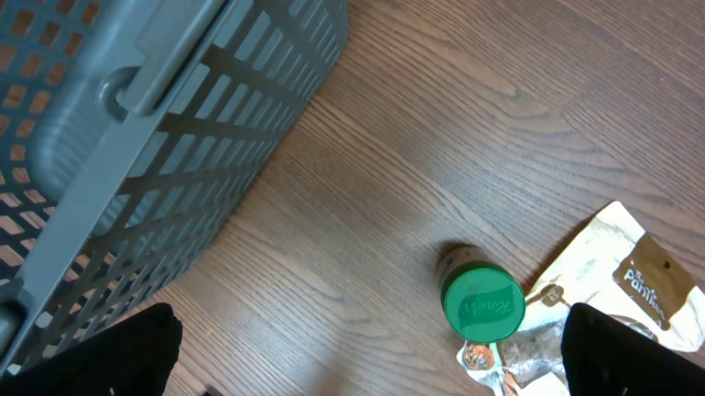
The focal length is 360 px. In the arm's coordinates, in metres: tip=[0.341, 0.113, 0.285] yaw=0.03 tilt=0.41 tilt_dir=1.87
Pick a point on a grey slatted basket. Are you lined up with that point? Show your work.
Grey slatted basket: at (158, 89)
Spot straight below the gripper: (384, 213)
Error right in the image: about -0.079 m
Error up in the image: about 0.071 m
Image right, in the arm's axes = (cos(yaw), sin(yaw)) = (cos(0.03), sin(0.03)) = (1.000, 0.030)
Image up, in the arm's axes = (-sin(yaw), cos(yaw)) = (-0.030, 1.000)
Move = error right * image right + error up * image up = -0.079 * (1.000, 0.030) + 0.071 * (-0.030, 1.000) = (-0.081, 0.069) m
Goal = tip + move = (0.341, 0.113) + (-0.081, 0.069) = (0.260, 0.182) m
Distance to move = sqrt((-0.081)^2 + 0.069^2) = 0.106 m
Lined up (within 0.02 m)? 0.106 >= 0.02, so no
